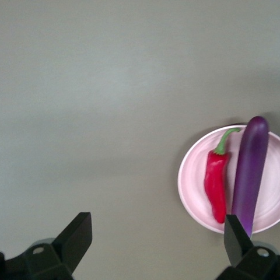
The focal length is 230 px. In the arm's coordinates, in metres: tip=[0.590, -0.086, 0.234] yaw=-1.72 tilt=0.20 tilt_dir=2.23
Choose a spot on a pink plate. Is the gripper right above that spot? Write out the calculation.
Pink plate: at (276, 181)
Where the gripper would land: (185, 146)
Error right in the image ≈ 0.154 m
Error up in the image ≈ -0.056 m
Image right, in the arm's axes = (cos(yaw), sin(yaw)) = (cos(-1.72), sin(-1.72)) = (-0.149, -0.989)
Image up, in the arm's axes = (-sin(yaw), cos(yaw)) = (0.989, -0.149)
Move = error right · image right + error up · image up = 0.154 · (-0.149, -0.989) + (-0.056) · (0.989, -0.149) = (-0.078, -0.144) m
Goal = tip + move = (0.590, -0.086) + (-0.078, -0.144) = (0.512, -0.230) m
Distance to move = √((-0.078)² + (-0.144)²) = 0.164 m
Lined up (within 0.02 m)? 0.164 ≥ 0.02, so no
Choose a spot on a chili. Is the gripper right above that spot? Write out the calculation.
Chili: at (216, 182)
Where the gripper would land: (185, 146)
Error right in the image ≈ 0.053 m
Error up in the image ≈ -0.049 m
Image right, in the arm's axes = (cos(yaw), sin(yaw)) = (cos(-1.72), sin(-1.72)) = (-0.149, -0.989)
Image up, in the arm's axes = (-sin(yaw), cos(yaw)) = (0.989, -0.149)
Move = error right · image right + error up · image up = 0.053 · (-0.149, -0.989) + (-0.049) · (0.989, -0.149) = (-0.056, -0.045) m
Goal = tip + move = (0.590, -0.086) + (-0.056, -0.045) = (0.534, -0.131) m
Distance to move = √((-0.056)² + (-0.045)²) = 0.072 m
Lined up (within 0.02 m)? 0.072 ≥ 0.02, so no
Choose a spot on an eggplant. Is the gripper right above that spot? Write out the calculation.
Eggplant: at (249, 172)
Where the gripper would land: (185, 146)
Error right in the image ≈ 0.101 m
Error up in the image ≈ -0.023 m
Image right, in the arm's axes = (cos(yaw), sin(yaw)) = (cos(-1.72), sin(-1.72)) = (-0.149, -0.989)
Image up, in the arm's axes = (-sin(yaw), cos(yaw)) = (0.989, -0.149)
Move = error right · image right + error up · image up = 0.101 · (-0.149, -0.989) + (-0.023) · (0.989, -0.149) = (-0.038, -0.096) m
Goal = tip + move = (0.590, -0.086) + (-0.038, -0.096) = (0.552, -0.182) m
Distance to move = √((-0.038)² + (-0.096)²) = 0.103 m
Lined up (within 0.02 m)? 0.103 ≥ 0.02, so no
